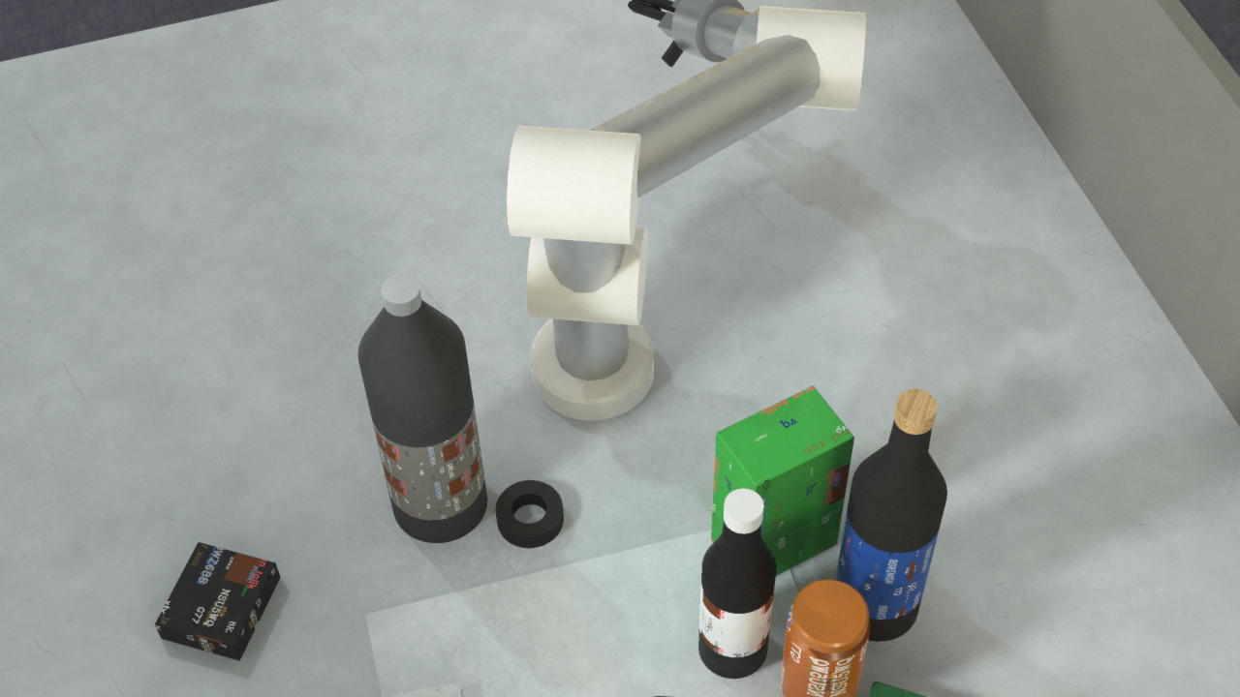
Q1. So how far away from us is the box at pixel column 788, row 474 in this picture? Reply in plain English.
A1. It's roughly 1.39 m from the lens.

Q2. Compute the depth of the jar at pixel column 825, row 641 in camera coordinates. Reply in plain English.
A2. The camera is 1.34 m from the jar at pixel column 825, row 641.

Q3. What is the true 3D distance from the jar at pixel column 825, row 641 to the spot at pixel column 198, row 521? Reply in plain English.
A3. Just about 0.60 m.

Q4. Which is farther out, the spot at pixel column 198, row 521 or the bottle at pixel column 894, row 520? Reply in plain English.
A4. Looks like the spot at pixel column 198, row 521.

